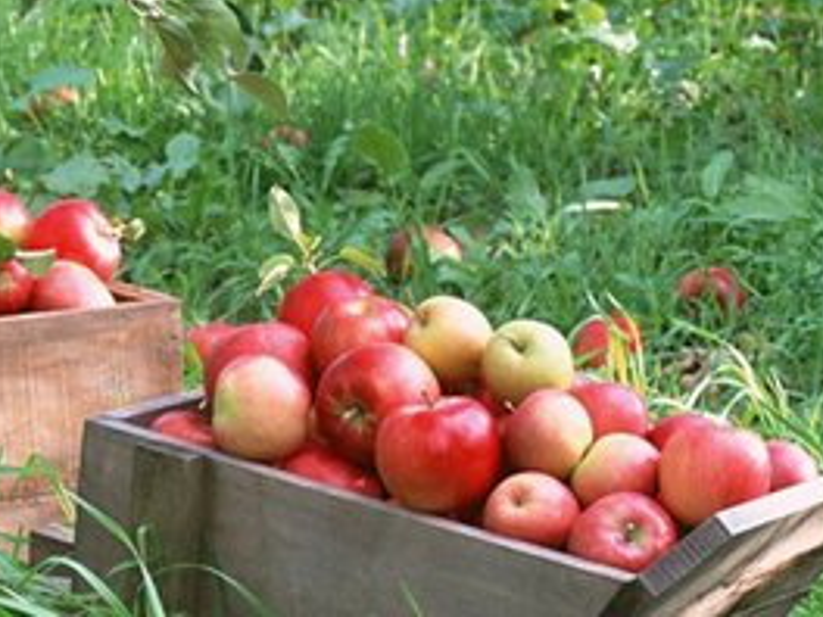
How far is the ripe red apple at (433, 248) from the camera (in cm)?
720.5
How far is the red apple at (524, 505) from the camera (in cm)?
435.4
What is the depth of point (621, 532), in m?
4.272
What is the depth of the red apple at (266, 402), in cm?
469.0
